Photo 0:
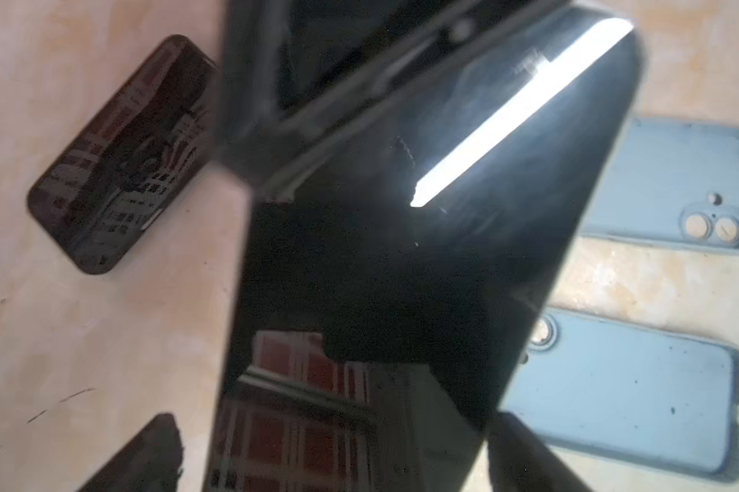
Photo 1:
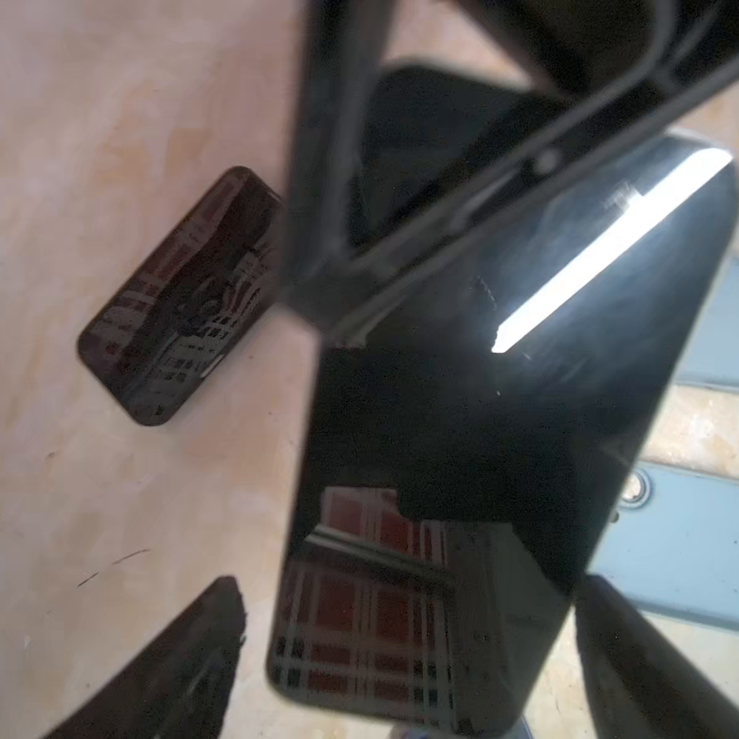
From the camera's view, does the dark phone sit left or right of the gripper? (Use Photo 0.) Left
